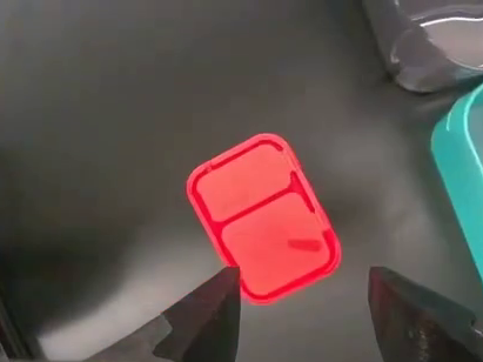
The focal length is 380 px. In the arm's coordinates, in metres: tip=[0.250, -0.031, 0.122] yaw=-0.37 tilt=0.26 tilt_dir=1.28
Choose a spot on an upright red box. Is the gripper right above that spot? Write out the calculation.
Upright red box: pixel (262, 218)
Spot straight below the gripper: (298, 250)
Offset right in the image ≈ -0.015 m
Offset up in the image ≈ 0.012 m
Image right, in the arm's axes = (cos(yaw), sin(yaw)) = (cos(-0.37), sin(-0.37)) = (0.932, -0.362)
Image up, in the arm's axes = (-sin(yaw), cos(yaw)) = (0.362, 0.932)
Move = offset right * image right + offset up * image up = -0.015 * (0.932, -0.362) + 0.012 * (0.362, 0.932) = (-0.010, 0.017) m
Target = tip + move = (0.250, -0.031) + (-0.010, 0.017) = (0.240, -0.014) m
Length of the move = sqrt((-0.010)^2 + 0.017^2) = 0.01972 m
Lined up (within 0.02 m)? 0.01972 < 0.02, so yes
